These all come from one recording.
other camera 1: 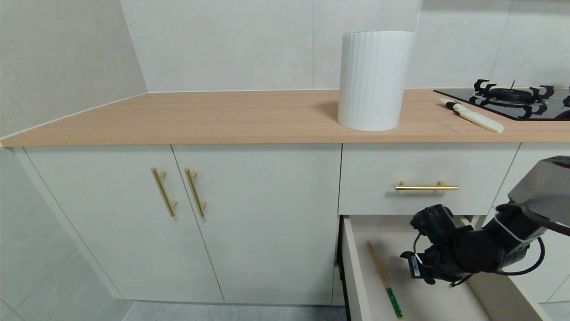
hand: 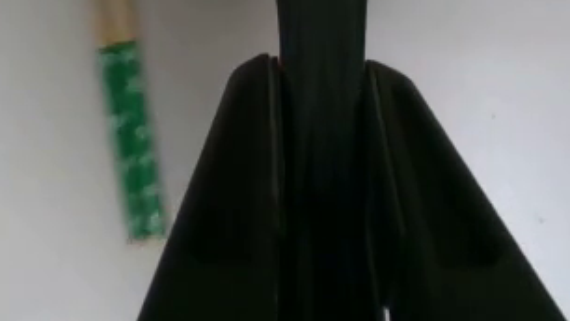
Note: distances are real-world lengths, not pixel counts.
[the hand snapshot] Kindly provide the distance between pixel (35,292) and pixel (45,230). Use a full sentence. The actual distance between pixel (35,292) and pixel (45,230) is close to 1.1 inches.
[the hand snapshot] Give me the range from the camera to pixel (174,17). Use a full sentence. The range from the camera to pixel (174,17) is 9.0 inches.
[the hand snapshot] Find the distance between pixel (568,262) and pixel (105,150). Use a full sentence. Between pixel (568,262) and pixel (105,150), the distance is 7.5 inches.
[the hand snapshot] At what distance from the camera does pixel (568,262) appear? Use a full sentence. The camera is separated from pixel (568,262) by 9.9 inches.
